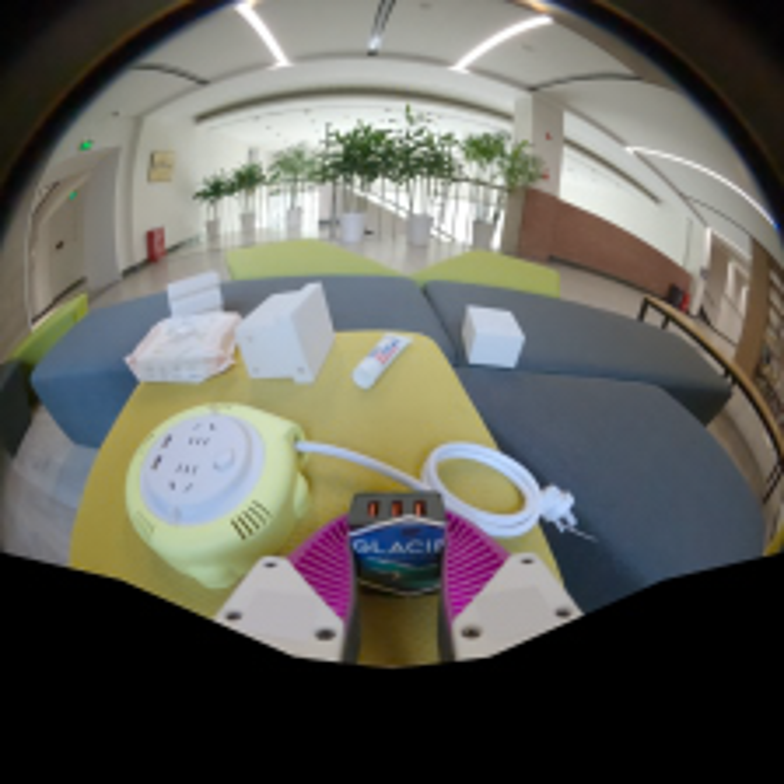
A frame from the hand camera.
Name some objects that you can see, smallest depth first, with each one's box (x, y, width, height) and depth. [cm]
- white box: [238, 284, 94, 98]; 27.9 cm
- white tube: [354, 332, 56, 56]; 35.4 cm
- white box: [462, 304, 63, 64]; 43.9 cm
- white box: [168, 273, 56, 42]; 44.8 cm
- green potted plant: [326, 122, 66, 123]; 285.2 cm
- green potted plant: [462, 133, 46, 115]; 299.5 cm
- green potted plant: [392, 105, 66, 140]; 305.5 cm
- red fire extinguisher: [147, 228, 17, 34]; 328.4 cm
- green potted plant: [192, 172, 39, 70]; 410.9 cm
- green potted plant: [231, 161, 35, 73]; 418.1 cm
- green potted plant: [270, 144, 48, 87]; 433.4 cm

